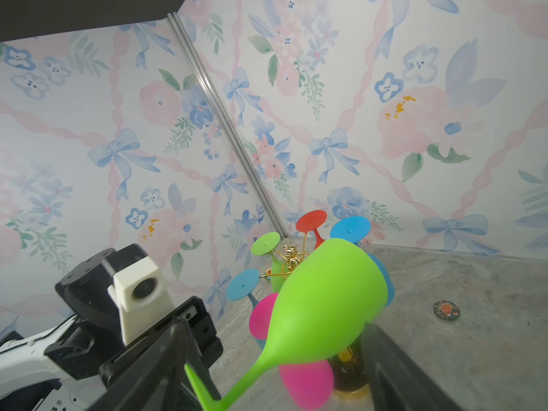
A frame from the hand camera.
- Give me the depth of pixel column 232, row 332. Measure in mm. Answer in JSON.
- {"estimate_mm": 780}
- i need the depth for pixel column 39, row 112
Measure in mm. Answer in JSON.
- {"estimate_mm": 573}
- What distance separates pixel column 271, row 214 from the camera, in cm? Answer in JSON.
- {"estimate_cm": 111}
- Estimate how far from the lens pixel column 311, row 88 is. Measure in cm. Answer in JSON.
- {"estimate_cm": 68}
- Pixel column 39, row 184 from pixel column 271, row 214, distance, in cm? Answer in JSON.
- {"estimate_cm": 79}
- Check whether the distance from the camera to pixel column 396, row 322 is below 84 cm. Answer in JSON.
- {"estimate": true}
